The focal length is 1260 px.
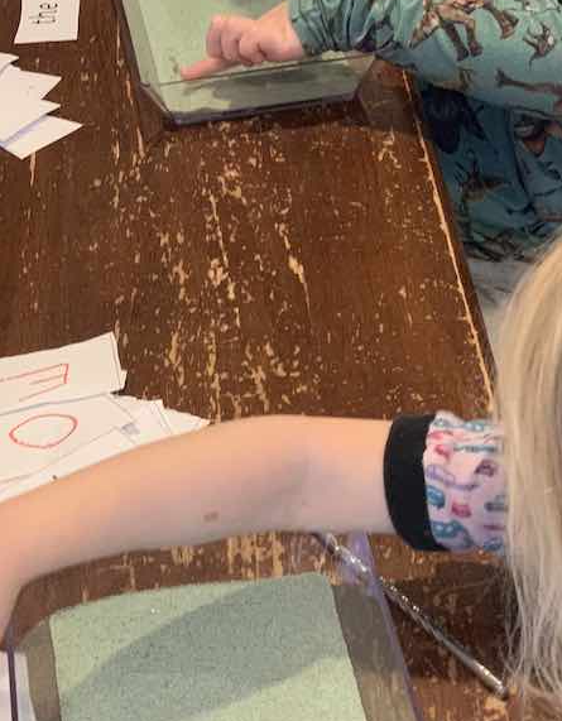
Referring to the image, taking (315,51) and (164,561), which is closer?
(164,561)

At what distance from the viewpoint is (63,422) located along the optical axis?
34.0 inches

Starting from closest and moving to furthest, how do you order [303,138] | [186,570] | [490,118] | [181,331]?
[186,570]
[181,331]
[303,138]
[490,118]

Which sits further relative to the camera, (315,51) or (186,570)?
(315,51)

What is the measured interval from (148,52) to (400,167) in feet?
0.97

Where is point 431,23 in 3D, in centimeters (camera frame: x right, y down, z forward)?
(13, -30, 113)

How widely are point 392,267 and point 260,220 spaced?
5.0 inches

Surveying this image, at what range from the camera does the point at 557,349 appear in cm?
62

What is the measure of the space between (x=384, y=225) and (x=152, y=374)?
240 millimetres

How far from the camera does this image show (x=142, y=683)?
676mm

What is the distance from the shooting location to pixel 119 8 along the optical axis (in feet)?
4.31

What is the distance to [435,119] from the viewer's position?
1397 mm

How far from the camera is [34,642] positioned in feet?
2.27

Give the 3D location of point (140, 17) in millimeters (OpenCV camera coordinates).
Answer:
(-139, -340, 1270)

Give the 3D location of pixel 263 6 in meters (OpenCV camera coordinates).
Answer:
(-0.02, -0.35, 1.26)

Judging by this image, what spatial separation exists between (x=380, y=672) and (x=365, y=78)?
0.68 m

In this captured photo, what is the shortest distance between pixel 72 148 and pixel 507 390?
0.59 meters

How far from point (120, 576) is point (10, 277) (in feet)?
1.12

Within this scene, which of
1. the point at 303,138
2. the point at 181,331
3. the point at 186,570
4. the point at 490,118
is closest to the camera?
the point at 186,570

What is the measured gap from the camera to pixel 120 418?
860 mm

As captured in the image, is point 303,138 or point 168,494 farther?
point 303,138

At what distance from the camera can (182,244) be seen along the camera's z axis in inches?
39.8

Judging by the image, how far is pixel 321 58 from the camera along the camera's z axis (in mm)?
1140
